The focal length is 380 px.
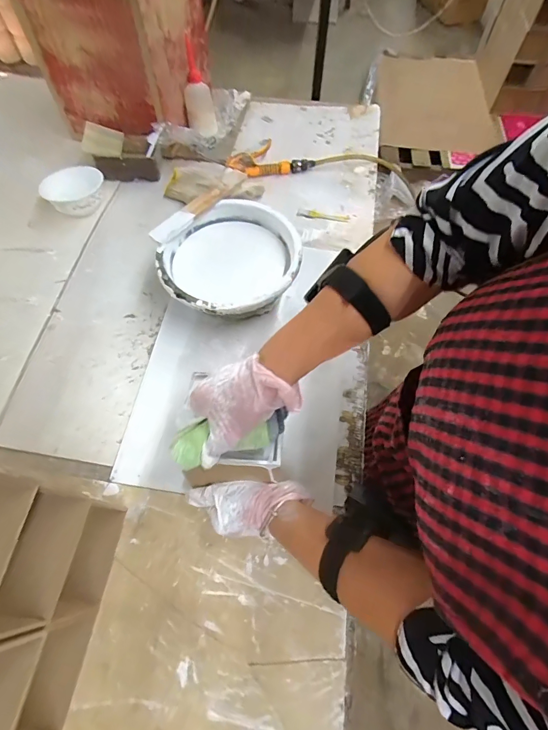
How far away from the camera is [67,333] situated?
0.61 metres

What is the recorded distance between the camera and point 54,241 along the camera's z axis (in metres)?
0.69

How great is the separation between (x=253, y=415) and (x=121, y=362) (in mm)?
340

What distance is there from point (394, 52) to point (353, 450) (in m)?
2.25

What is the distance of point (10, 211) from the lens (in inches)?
28.11

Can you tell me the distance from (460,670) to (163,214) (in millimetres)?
777

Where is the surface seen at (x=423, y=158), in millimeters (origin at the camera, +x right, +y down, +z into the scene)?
(648, -897, 1622)

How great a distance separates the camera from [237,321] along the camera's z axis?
0.61 meters

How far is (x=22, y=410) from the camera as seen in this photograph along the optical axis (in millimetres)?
551

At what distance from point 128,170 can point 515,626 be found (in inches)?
34.73

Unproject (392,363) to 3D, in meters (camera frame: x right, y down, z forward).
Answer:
(0.416, -0.007, 1.327)

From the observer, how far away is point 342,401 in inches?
22.35

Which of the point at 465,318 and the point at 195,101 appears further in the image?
the point at 195,101

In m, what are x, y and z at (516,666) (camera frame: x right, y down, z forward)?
(0.112, 0.139, 0.176)

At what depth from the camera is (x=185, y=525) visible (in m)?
0.49

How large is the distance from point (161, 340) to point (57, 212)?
35.0 cm

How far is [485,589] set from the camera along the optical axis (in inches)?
8.20

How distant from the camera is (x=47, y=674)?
408 millimetres

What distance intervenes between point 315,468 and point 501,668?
1.153ft

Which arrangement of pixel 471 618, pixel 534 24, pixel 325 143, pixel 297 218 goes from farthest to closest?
1. pixel 534 24
2. pixel 325 143
3. pixel 297 218
4. pixel 471 618

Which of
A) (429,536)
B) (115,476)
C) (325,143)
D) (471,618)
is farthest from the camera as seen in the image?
(325,143)

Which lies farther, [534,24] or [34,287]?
[534,24]

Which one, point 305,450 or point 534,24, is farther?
point 534,24
